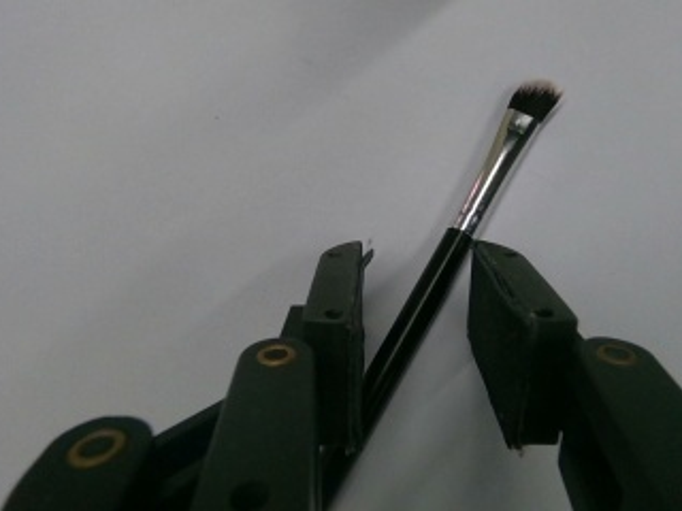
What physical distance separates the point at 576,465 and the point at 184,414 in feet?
0.264

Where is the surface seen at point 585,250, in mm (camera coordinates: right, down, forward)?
(61, -1, 112)

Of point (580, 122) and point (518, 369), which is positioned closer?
point (518, 369)

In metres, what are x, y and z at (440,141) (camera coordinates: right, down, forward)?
(0.027, -0.031, 0.126)

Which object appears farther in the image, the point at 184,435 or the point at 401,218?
the point at 401,218

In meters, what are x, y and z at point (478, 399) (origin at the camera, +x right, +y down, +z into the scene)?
(0.031, 0.032, 0.102)

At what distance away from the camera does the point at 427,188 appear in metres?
0.121

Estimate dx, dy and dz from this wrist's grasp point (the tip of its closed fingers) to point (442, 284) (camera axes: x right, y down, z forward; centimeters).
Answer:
(0.8, -0.1, -0.3)

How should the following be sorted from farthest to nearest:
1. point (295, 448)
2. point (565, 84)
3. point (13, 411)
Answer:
point (565, 84), point (13, 411), point (295, 448)

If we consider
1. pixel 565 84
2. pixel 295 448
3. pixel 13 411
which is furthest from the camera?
pixel 565 84

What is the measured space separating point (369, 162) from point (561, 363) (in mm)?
76

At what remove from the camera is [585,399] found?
6.1 centimetres

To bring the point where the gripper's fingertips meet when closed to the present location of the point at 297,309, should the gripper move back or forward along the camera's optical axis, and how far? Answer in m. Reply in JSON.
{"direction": "back", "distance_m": 0.023}

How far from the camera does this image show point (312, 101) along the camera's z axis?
5.30 inches

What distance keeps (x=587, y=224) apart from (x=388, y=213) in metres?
0.051

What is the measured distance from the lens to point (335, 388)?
0.241 ft

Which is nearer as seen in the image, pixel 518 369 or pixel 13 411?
pixel 518 369

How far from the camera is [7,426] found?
10.8 centimetres

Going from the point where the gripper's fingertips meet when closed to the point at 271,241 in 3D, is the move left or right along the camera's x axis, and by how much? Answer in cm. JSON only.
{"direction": "left", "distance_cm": 3.4}

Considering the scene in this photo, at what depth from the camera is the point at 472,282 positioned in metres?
0.091

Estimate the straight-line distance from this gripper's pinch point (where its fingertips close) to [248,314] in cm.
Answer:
3.9

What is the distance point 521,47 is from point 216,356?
12.3 cm

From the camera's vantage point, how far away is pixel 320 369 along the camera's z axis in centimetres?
7.3

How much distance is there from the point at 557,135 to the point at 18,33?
0.169 m

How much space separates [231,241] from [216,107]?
0.043 m

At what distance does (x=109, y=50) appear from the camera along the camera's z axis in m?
0.148

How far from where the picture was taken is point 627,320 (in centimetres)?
10.5
